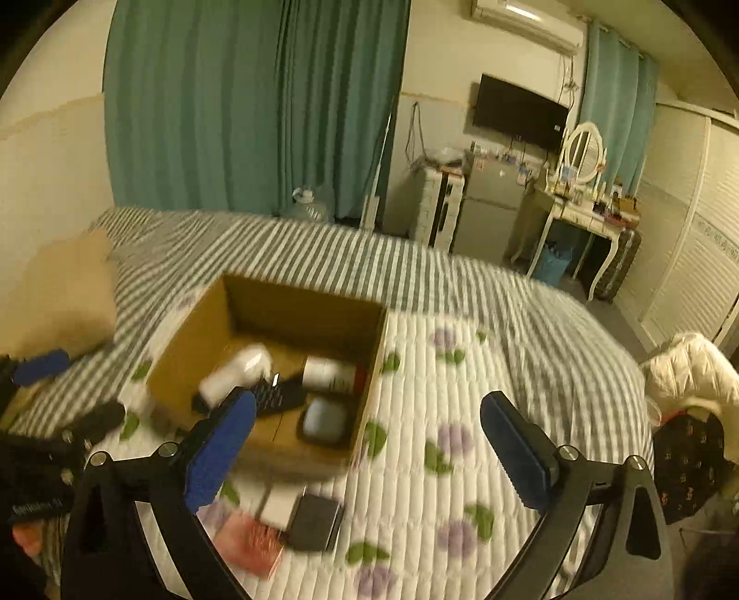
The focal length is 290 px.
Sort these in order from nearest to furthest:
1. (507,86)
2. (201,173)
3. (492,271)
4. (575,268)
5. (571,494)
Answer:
(571,494) → (492,271) → (201,173) → (507,86) → (575,268)

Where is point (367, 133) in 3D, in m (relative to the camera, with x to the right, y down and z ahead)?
(-0.014, -1.358, 1.884)

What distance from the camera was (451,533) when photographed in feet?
0.72

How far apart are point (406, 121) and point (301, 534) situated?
2.25m

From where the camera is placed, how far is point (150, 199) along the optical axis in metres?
0.91

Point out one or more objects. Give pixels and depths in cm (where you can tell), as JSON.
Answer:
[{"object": "dark square case", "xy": [317, 522], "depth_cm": 21.9}, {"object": "white jacket", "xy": [693, 369]}]

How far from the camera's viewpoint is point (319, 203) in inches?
64.68

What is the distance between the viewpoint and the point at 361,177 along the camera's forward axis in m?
2.11

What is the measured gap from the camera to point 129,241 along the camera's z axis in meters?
0.51

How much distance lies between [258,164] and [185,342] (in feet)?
6.28

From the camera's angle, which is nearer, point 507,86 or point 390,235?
point 507,86

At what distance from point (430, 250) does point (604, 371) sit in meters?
0.42

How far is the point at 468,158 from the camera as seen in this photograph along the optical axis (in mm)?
1590

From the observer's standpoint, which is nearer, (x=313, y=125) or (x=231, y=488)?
(x=231, y=488)

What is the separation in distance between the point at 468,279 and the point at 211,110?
4.921 ft

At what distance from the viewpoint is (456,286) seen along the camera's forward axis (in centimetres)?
52.4

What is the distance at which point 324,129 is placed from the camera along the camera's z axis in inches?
73.95

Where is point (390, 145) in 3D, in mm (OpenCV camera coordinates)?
(163, -1238, 1886)
